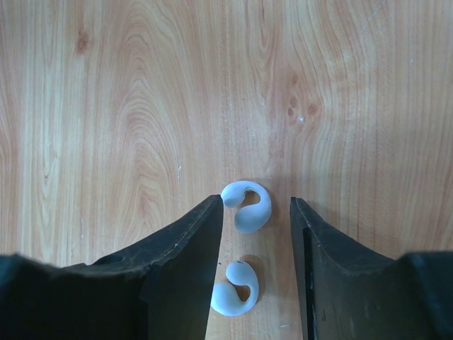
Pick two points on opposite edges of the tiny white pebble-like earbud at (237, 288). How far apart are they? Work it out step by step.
True size ≈ 2.7 cm
Endpoints: (220, 313), (252, 269)
Size in pixels = √((252 − 220)² + (313 − 269)²) = 54 px
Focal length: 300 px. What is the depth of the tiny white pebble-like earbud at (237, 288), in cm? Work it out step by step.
Distance from the camera = focal length × true size ÷ size in pixels = 300 × 2.7 ÷ 54 = 15.0 cm
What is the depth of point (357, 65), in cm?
14.6
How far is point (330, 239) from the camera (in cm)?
9.0
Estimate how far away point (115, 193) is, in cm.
19.7
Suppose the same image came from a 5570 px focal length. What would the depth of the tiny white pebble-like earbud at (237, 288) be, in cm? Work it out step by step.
Distance from the camera = focal length × true size ÷ size in pixels = 5570 × 2.7 ÷ 54 = 278.5 cm
